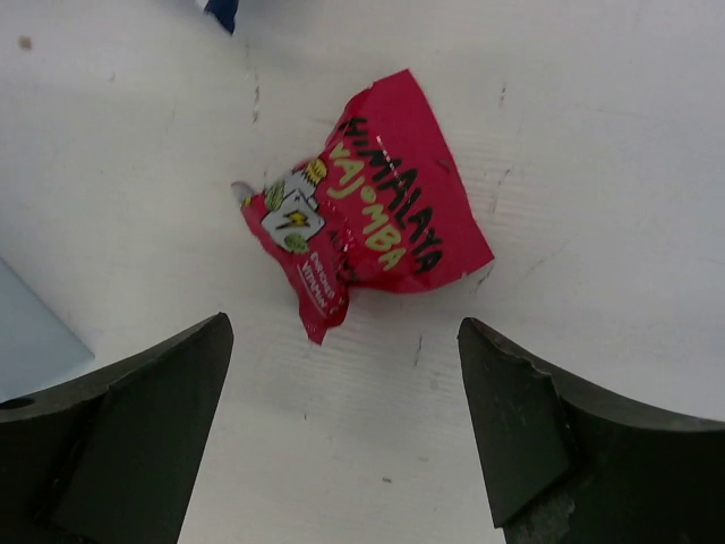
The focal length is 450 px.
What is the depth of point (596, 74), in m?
0.178
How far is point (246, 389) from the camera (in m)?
0.221
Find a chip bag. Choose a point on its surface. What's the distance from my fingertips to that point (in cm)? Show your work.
Where the fingertips would meet: pixel (344, 328), depth ≈ 14.9 cm
Chip bag: pixel (370, 214), depth ≈ 17.4 cm
Ahead = object depth - fingertip depth = 17.4 - 14.9 = 2.5 cm
Right of the fingertips ≈ 0.9 cm
Down from the fingertips ≈ -4.1 cm
Total distance = √(ahead² + right² + down²) = √(2.5² + 0.9² + (-4.1)²) = 4.9 cm
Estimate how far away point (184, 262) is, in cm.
21.2
